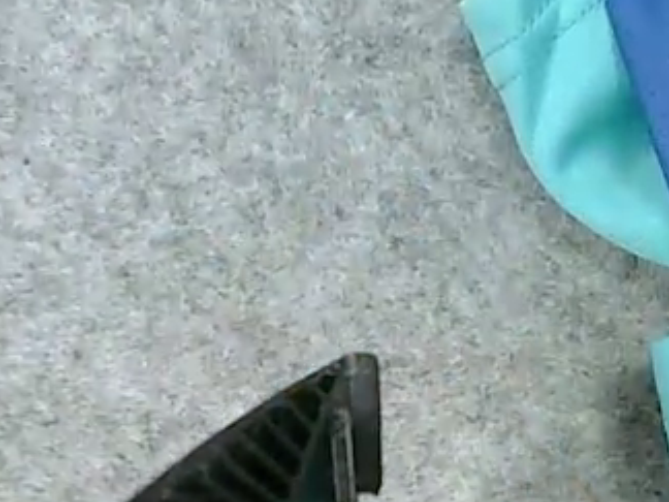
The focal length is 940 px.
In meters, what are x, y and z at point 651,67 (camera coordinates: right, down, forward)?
(0.057, -0.033, 0.164)

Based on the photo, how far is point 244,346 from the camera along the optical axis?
0.206m

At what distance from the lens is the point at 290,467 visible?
11.3 centimetres

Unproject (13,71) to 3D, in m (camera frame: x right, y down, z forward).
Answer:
(-0.065, -0.037, 0.198)

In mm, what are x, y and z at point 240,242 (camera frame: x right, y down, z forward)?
(-20, -2, 202)

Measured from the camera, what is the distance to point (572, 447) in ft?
0.668

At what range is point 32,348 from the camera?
0.210 metres

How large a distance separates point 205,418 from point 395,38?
0.092 m

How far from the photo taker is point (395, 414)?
0.206 meters

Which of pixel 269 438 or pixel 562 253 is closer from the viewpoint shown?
pixel 269 438

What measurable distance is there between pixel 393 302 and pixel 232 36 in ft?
0.213

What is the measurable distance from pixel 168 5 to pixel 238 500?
120mm

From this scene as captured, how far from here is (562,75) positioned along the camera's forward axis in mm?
175

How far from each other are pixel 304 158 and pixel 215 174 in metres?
0.019

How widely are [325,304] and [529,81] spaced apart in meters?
0.064

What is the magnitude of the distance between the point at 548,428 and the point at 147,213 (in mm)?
98

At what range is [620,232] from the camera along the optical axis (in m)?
0.178

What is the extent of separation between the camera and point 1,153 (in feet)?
0.662

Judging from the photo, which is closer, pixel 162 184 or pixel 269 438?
pixel 269 438

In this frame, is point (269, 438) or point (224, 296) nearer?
point (269, 438)

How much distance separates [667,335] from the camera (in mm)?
198
